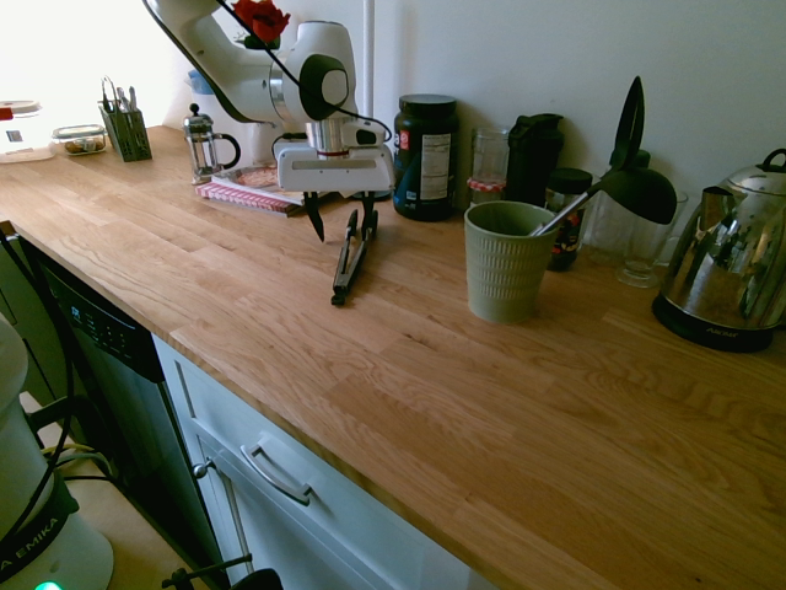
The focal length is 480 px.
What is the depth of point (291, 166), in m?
0.81
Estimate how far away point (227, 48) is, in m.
0.64
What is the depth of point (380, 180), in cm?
80.5
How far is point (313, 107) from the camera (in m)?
0.65
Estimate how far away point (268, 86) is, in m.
0.64
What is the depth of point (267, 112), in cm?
67.1
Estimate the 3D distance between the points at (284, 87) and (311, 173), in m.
0.19
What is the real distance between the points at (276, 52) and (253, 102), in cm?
7.3
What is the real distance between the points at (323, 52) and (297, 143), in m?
0.17
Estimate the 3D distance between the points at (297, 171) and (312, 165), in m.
0.03
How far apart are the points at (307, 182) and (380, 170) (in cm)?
12.6
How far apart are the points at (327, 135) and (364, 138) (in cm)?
5.8
